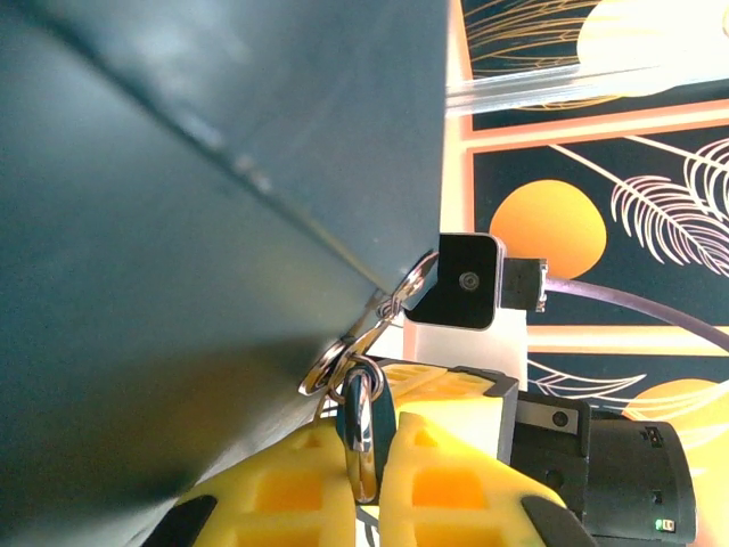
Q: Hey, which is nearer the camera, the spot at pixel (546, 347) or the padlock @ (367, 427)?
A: The padlock @ (367, 427).
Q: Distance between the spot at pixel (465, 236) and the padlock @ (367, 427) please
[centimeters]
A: Around 13.6 cm.
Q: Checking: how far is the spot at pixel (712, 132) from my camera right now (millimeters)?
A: Around 688 mm.
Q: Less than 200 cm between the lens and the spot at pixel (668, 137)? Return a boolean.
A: True
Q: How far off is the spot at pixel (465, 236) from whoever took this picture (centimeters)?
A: Around 20.0 cm.
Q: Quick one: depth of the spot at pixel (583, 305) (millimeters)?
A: Around 701 mm.
